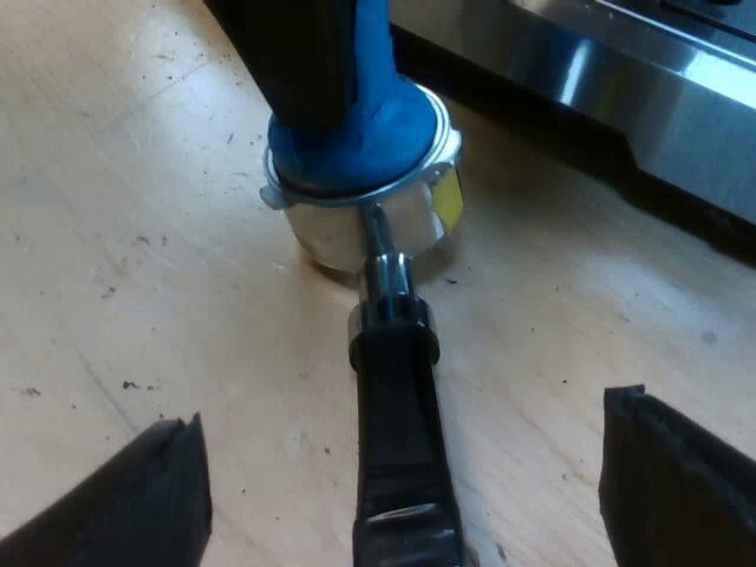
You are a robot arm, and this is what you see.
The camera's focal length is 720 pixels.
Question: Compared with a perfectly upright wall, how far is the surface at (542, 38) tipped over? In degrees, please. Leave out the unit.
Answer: 9

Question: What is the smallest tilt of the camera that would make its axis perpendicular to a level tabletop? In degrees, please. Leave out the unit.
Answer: 39

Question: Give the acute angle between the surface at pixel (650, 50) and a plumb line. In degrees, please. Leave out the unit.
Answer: 68

